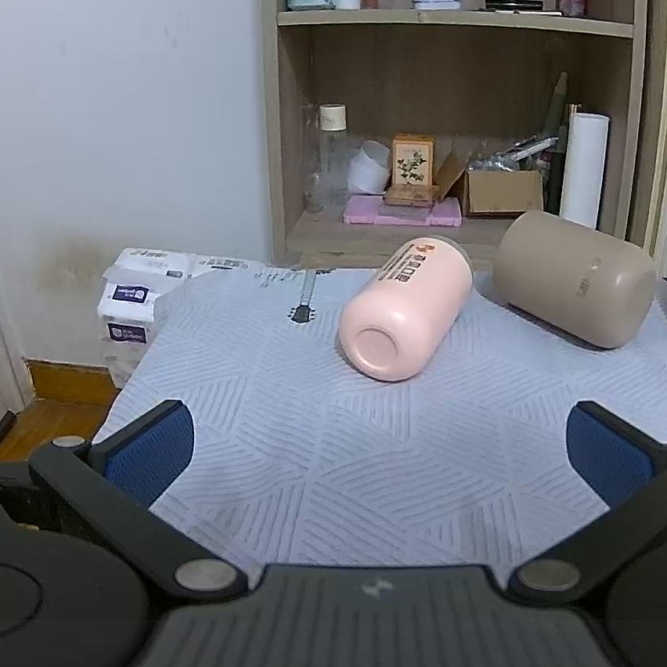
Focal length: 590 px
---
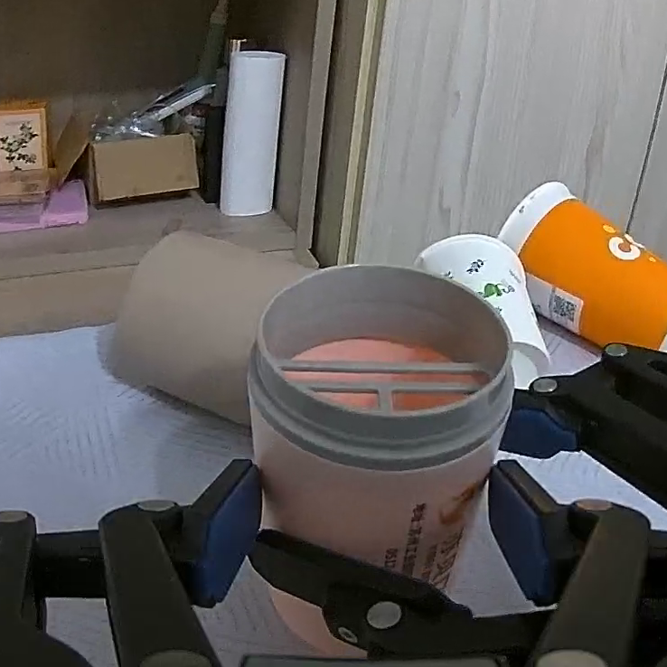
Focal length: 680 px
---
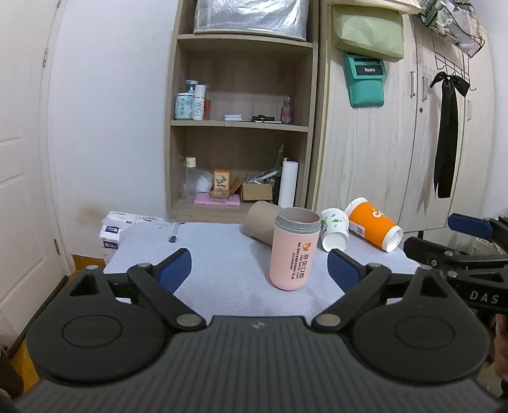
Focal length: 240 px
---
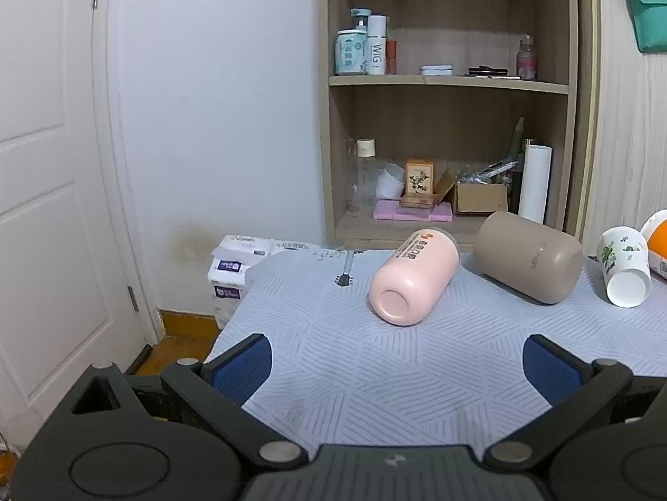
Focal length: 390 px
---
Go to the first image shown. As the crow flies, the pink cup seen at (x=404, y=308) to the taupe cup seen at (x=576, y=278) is 122 mm.
